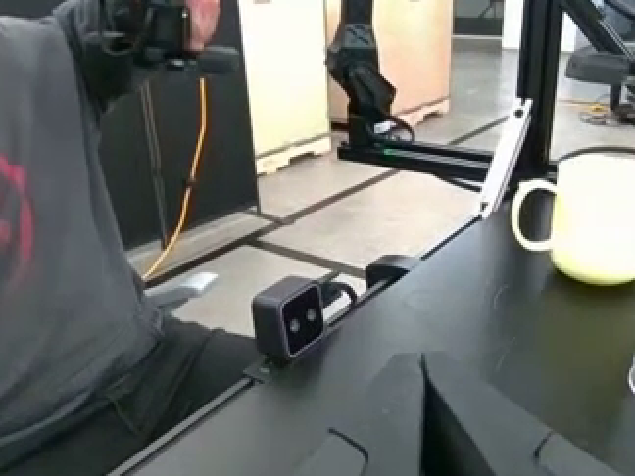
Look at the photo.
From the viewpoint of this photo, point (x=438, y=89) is 385.4cm away.
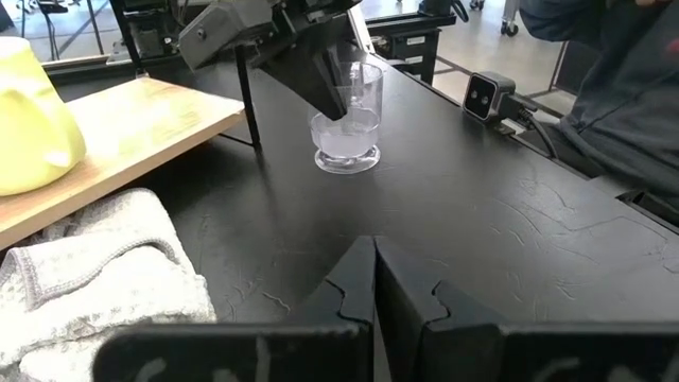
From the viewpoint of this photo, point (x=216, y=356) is 3.5cm away.
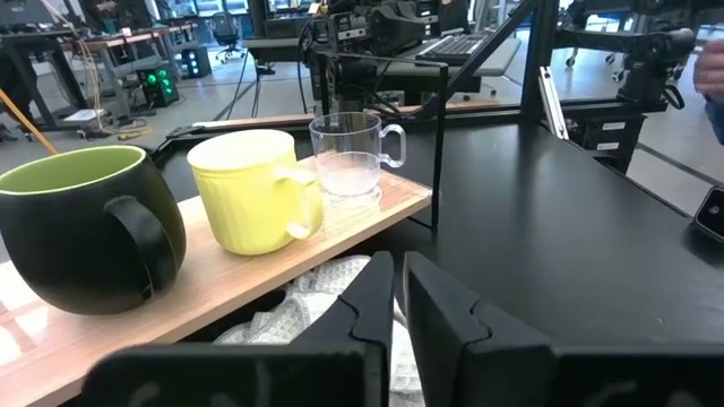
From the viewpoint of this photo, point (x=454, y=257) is 38.3cm away.
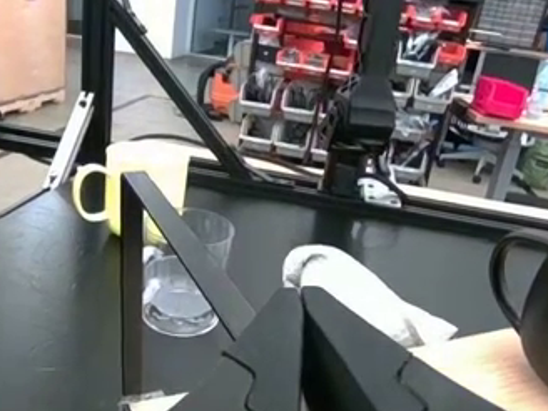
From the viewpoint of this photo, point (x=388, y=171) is 77.5cm away.
